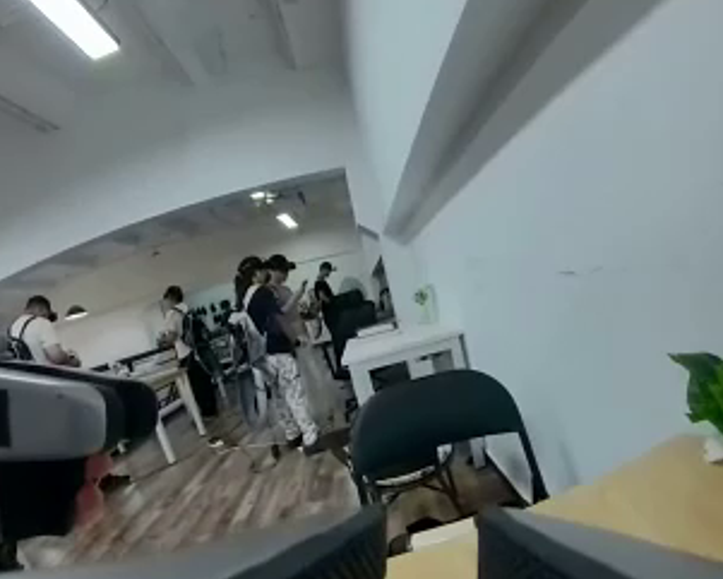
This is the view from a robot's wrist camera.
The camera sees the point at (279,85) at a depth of 3.30 m.
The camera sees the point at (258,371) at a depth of 2.78 m.
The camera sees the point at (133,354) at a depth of 5.02 m.
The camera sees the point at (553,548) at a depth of 0.06 m.
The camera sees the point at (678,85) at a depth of 0.33 m.
